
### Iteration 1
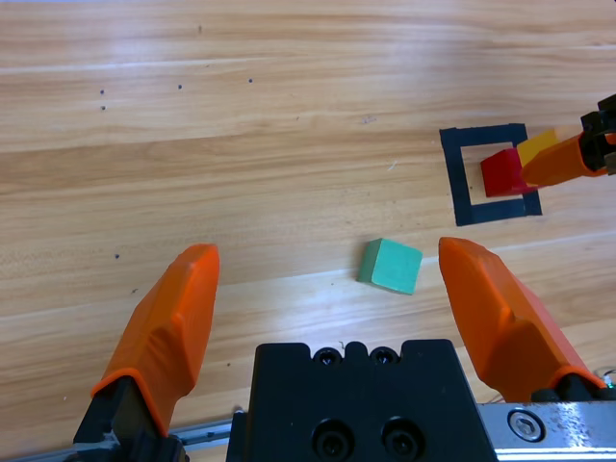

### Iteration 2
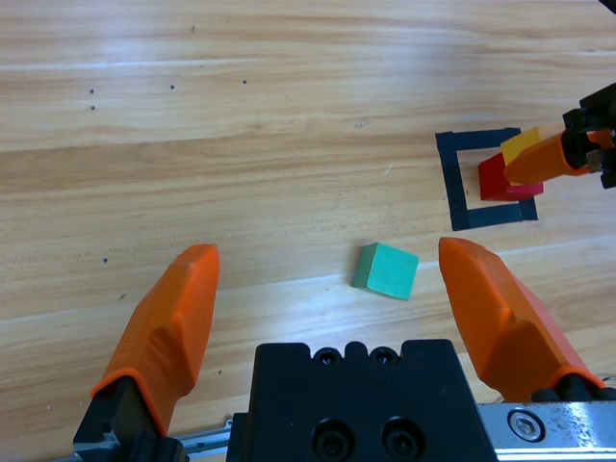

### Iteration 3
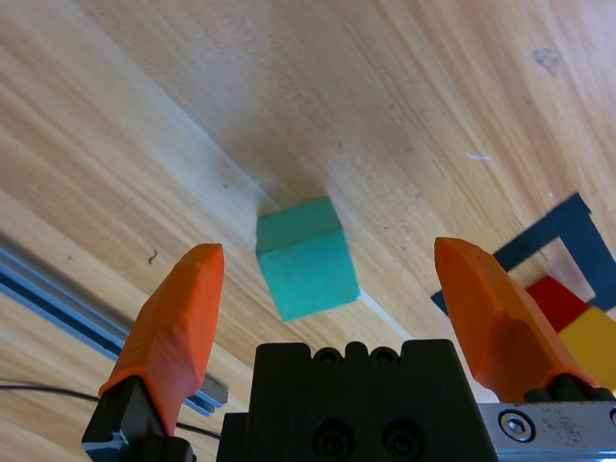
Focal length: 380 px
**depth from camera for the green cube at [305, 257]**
That's 16.9 cm.

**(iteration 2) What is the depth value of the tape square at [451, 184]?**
38.7 cm or so.

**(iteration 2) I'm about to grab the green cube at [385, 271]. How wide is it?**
About 4.2 cm, judging by the image.

